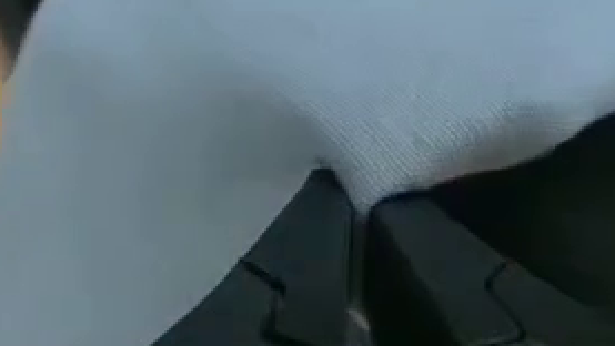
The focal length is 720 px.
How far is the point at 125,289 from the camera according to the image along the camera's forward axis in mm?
153

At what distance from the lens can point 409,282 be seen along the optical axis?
75mm

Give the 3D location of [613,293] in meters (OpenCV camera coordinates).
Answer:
(0.063, 0.024, 0.152)

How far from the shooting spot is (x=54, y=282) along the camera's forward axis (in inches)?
6.40

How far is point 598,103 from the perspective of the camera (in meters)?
0.135

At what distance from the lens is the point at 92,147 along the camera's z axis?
159 millimetres

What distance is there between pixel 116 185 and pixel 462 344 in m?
0.109

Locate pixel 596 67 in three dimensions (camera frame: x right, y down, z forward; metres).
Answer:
(0.054, -0.020, 0.135)

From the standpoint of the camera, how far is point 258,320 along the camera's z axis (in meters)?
0.066

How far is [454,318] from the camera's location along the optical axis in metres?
0.065

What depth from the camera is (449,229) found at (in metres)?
0.085

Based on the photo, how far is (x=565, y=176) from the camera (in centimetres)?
15.9

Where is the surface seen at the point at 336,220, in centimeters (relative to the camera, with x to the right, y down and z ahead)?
(0.3, 0.6, 8.8)
